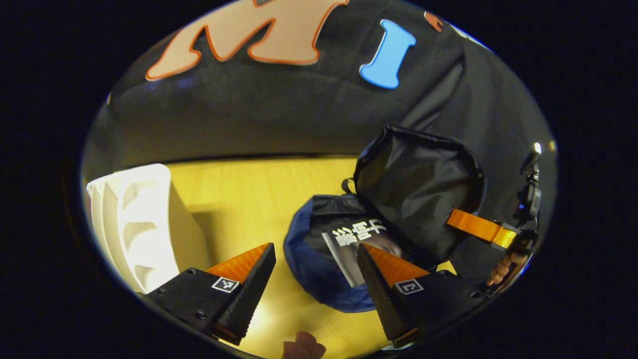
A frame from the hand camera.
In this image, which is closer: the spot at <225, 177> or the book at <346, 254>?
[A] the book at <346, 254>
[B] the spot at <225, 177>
A
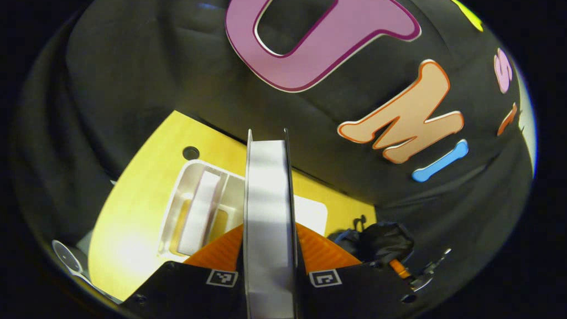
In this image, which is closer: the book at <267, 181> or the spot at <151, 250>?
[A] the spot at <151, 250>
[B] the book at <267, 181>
B
